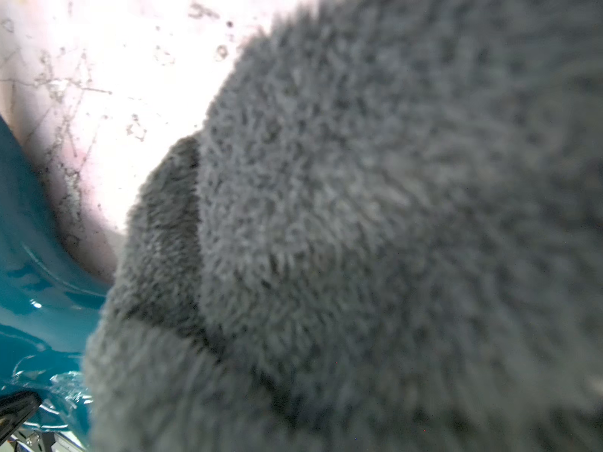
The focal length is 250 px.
measured depth of the point at [13, 126]	0.163 meters
proximity winner the point at [142, 58] vs the point at [49, 206]	The point at [142, 58]
distance from camera to the point at [162, 110]	0.127 meters
camera depth of the point at [186, 24]	0.113 meters
the point at [168, 40] depth (from camera)	0.117 meters
estimated depth of the point at [75, 238]	0.172 meters
